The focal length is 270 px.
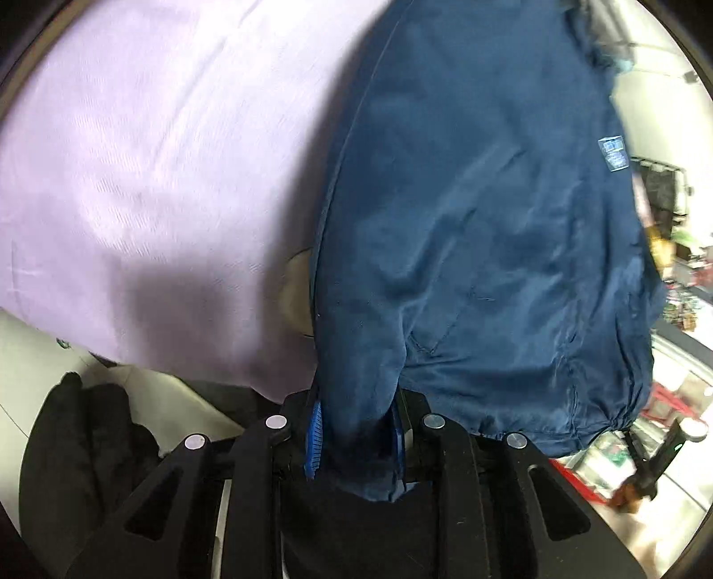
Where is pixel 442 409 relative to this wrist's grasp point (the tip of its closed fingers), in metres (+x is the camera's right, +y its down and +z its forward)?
(0.049, 0.028, 0.013)

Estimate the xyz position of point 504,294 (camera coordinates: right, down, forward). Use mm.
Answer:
(88, -3, 147)

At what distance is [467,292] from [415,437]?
91 mm

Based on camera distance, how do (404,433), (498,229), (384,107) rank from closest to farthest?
(404,433)
(384,107)
(498,229)

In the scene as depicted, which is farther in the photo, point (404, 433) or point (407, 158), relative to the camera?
point (407, 158)

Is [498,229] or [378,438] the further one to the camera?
[498,229]

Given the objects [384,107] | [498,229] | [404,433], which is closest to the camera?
[404,433]

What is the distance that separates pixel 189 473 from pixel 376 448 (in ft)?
0.201

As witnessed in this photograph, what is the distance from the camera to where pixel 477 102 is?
108mm

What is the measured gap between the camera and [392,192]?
0.350ft

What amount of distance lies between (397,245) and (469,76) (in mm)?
106

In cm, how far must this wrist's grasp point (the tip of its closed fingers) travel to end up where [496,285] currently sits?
9.3

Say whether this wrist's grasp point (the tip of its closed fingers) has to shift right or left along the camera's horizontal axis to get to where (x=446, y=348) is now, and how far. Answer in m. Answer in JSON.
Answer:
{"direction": "right", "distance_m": 0.048}

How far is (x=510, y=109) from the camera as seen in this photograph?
112mm

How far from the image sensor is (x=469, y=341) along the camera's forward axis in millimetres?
142

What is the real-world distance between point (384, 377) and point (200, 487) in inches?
2.72

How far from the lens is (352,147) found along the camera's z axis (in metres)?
0.103

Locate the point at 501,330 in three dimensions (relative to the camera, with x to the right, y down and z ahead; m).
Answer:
(0.088, 0.019, 0.150)

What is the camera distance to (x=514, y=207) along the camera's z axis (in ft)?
0.464

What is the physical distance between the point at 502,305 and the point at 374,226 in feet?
0.314

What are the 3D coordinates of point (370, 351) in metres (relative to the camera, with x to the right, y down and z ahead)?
(0.005, 0.018, 0.097)

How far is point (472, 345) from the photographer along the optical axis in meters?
0.143

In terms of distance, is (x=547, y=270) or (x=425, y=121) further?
(x=547, y=270)

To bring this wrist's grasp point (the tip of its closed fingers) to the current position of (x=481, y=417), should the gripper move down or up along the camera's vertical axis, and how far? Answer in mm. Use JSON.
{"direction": "down", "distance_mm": 40}

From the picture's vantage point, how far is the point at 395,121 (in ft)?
0.337

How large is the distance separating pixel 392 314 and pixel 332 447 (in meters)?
0.055

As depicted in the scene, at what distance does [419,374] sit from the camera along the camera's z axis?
0.448ft
